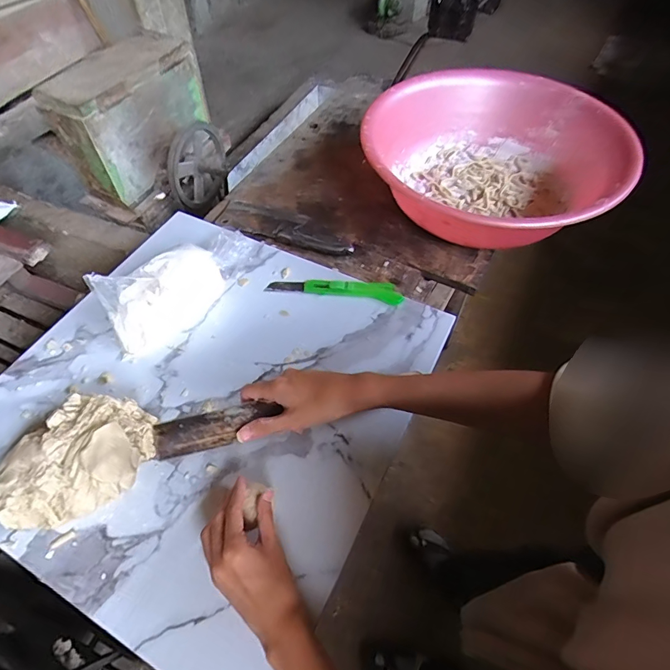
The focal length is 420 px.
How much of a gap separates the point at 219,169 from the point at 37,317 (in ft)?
2.01

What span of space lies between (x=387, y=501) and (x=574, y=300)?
3.715 ft

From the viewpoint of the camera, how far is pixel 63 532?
0.44 m

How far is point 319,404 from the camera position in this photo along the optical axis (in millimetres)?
400

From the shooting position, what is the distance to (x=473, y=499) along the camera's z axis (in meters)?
1.28

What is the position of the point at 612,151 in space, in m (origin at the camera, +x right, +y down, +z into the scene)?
(0.446, -0.294, 0.674)

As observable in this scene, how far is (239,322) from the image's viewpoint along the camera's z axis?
23.33 inches

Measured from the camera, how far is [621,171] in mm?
677

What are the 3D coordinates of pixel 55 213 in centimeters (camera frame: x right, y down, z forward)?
(-71.0, -30.7, 106.7)

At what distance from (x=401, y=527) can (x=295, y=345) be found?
0.83 m

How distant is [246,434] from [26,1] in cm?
180.4

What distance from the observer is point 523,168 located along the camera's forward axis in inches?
31.07

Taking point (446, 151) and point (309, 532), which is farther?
point (446, 151)

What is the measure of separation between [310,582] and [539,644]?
21.4 cm

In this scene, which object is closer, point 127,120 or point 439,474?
point 127,120

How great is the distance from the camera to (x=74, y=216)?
1.07 metres

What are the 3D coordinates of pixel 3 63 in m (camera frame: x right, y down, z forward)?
(-1.083, -0.889, 1.373)

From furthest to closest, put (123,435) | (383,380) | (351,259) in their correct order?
(351,259), (123,435), (383,380)

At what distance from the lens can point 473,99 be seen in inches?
30.76

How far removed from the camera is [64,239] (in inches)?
41.19

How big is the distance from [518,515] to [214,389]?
1.11 m

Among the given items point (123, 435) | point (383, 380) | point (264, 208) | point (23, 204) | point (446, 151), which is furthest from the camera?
point (23, 204)

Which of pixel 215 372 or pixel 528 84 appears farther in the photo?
pixel 528 84
